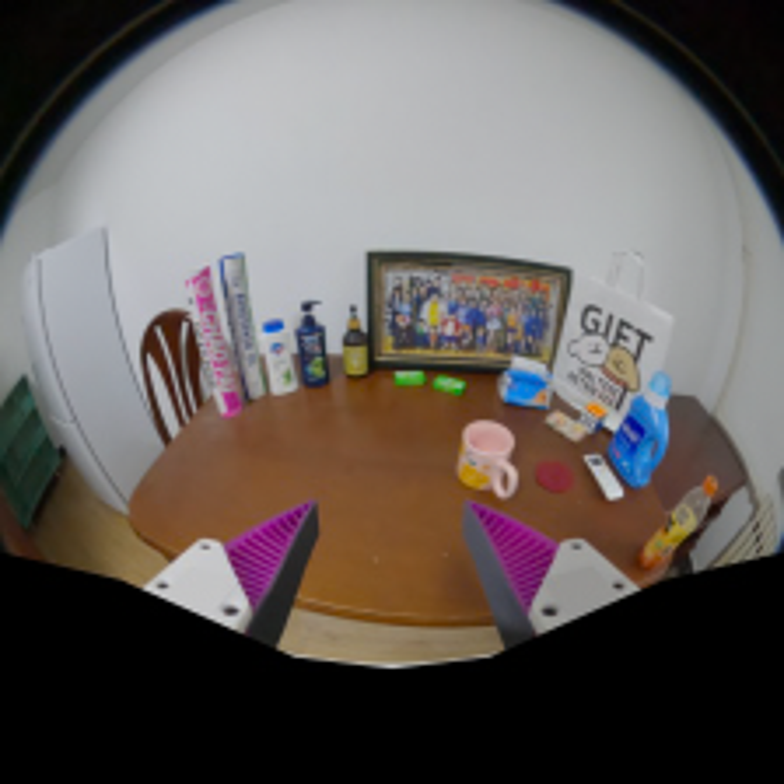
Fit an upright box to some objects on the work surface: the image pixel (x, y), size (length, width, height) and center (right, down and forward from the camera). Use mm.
1. pink mug: [484, 456]; [125, 104, 94]; [188, 128, 547] mm

